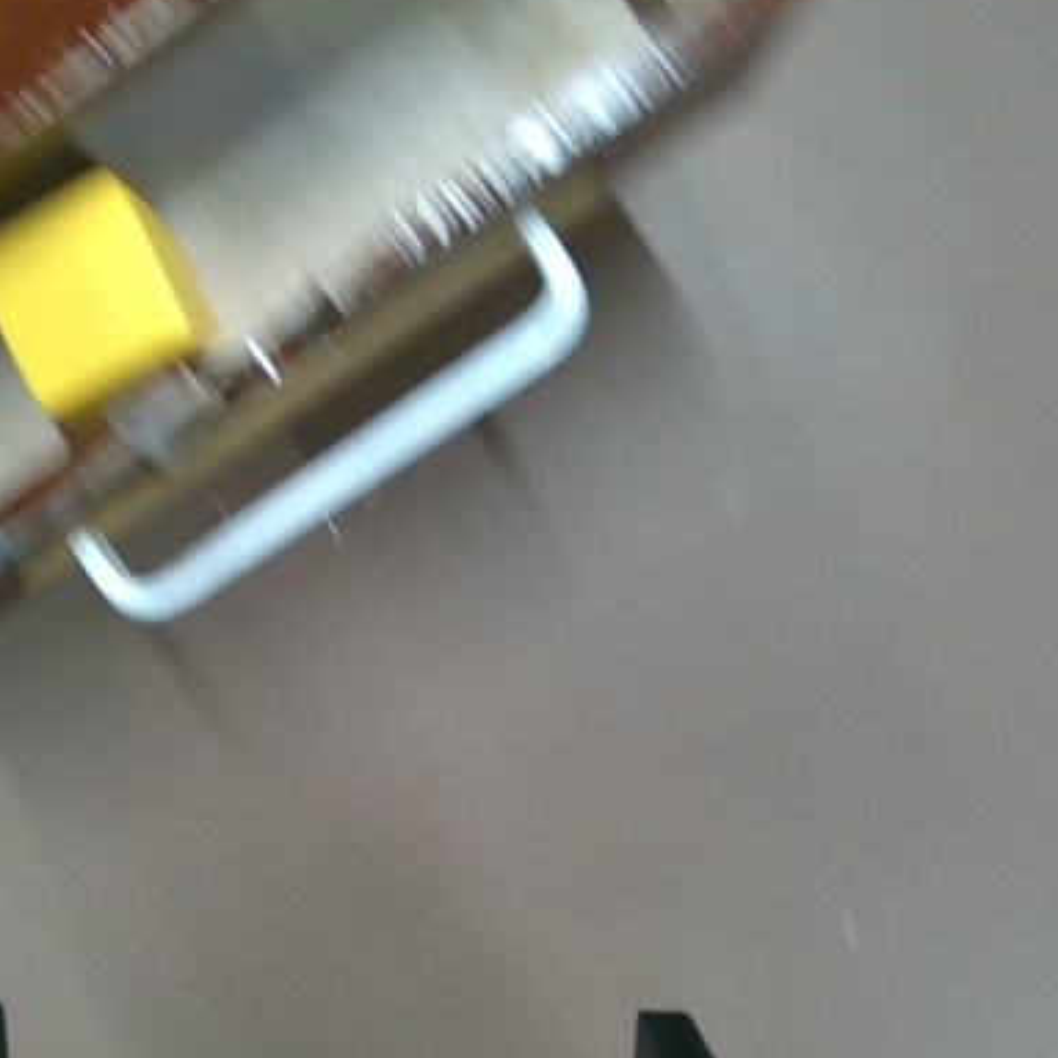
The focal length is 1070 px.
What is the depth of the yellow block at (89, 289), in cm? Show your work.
Physical size ≈ 5.4 cm
Opposite edges: (39, 199), (137, 375)
Size in pixels = √((137 - 39)² + (375 - 199)²) = 201 px
Depth = focal length · physical size / size in pixels = 1070 · 5.4 / 201 = 28.7 cm
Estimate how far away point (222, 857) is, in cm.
47.9
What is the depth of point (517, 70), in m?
0.321
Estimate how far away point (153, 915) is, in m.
0.485
